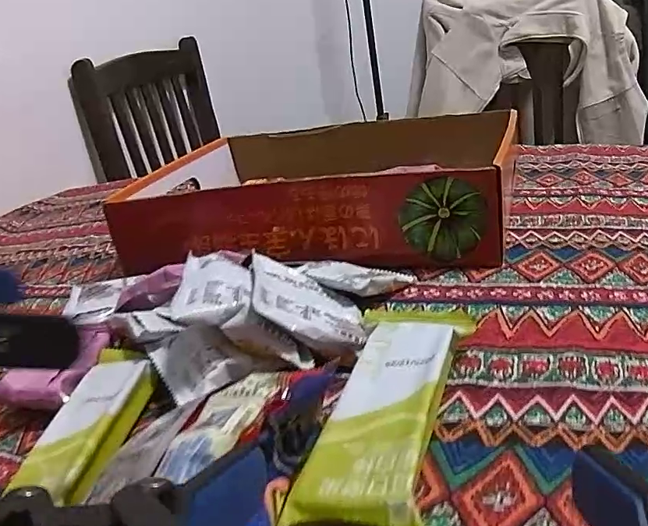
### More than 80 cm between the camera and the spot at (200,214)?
No.

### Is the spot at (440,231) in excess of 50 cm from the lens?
No.

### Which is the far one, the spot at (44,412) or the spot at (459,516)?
spot at (44,412)

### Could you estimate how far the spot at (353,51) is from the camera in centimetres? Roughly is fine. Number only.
198

